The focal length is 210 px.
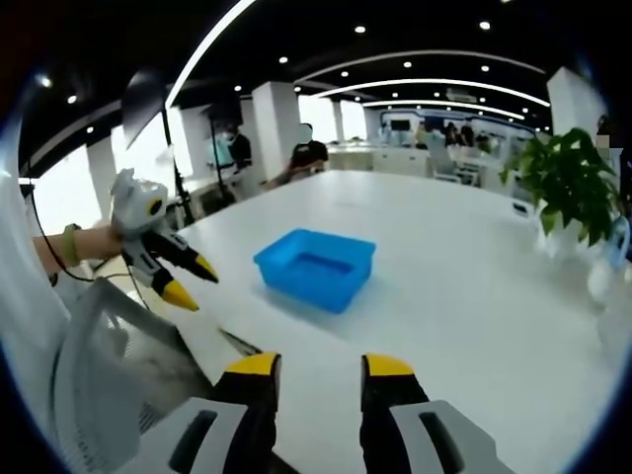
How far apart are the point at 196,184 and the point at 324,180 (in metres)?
2.219

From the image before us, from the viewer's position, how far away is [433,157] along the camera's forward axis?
1636mm

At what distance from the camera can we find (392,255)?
1.277 feet

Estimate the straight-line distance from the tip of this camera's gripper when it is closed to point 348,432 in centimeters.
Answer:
11.0

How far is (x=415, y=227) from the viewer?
0.476 metres

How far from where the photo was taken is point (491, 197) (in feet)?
2.158

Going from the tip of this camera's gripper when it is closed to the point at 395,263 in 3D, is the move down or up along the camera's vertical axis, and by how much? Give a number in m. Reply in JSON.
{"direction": "up", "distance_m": 0.044}

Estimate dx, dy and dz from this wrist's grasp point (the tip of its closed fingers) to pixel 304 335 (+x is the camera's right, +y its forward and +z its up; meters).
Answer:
(-0.022, 0.131, -0.044)

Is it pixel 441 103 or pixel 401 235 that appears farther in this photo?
pixel 441 103

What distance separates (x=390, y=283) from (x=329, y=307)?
11.1cm

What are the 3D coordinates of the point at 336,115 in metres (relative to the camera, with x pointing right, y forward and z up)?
(0.530, 5.204, 4.110)

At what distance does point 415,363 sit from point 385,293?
0.125 meters

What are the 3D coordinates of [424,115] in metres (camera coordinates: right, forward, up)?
(2.691, 3.956, 3.531)

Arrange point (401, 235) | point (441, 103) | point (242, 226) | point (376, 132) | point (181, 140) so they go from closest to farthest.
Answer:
point (401, 235)
point (242, 226)
point (181, 140)
point (441, 103)
point (376, 132)

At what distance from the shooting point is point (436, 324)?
23.5cm

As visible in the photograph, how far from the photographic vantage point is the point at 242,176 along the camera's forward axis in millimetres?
2136

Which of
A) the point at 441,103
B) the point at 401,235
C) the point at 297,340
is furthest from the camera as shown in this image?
the point at 441,103

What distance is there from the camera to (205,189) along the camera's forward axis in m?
1.914

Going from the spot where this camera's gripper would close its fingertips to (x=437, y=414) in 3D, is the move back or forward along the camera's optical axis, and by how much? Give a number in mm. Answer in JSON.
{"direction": "back", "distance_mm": 83}

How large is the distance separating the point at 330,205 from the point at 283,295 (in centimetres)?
42.6

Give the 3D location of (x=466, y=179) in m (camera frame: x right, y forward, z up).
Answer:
(1.721, 1.871, 0.866)

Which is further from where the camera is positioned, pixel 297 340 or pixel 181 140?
pixel 181 140

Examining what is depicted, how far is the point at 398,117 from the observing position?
4546 mm

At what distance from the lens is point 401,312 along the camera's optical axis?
0.869ft

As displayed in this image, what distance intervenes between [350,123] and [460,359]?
676.7cm

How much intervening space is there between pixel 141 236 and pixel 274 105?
163.55 inches

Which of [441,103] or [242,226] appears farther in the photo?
[441,103]
